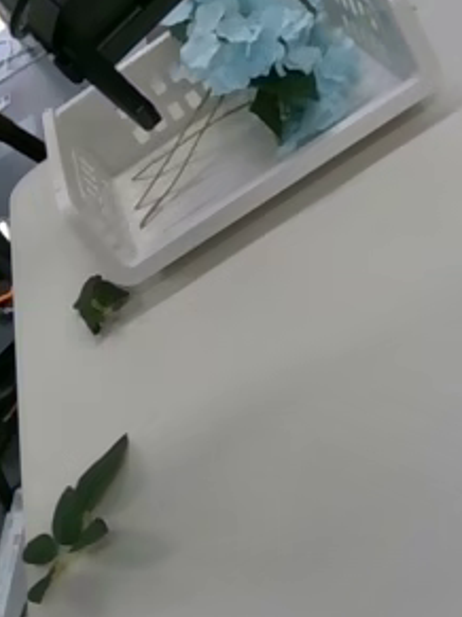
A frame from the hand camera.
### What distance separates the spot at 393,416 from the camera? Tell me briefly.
In this image, the depth of the spot at 393,416 is roughly 22.6 inches.

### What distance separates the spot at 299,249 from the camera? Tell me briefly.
In this image, the depth of the spot at 299,249 is roughly 29.0 inches.

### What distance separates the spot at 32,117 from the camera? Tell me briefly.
In this image, the depth of the spot at 32,117 is roughly 127.3 inches.

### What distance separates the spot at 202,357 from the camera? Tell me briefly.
In this image, the depth of the spot at 202,357 is roughly 27.9 inches.

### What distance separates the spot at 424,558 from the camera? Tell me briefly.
In this image, the depth of the spot at 424,558 is roughly 19.6 inches.

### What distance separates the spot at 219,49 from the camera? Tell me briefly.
In this image, the depth of the spot at 219,49 is roughly 29.5 inches.

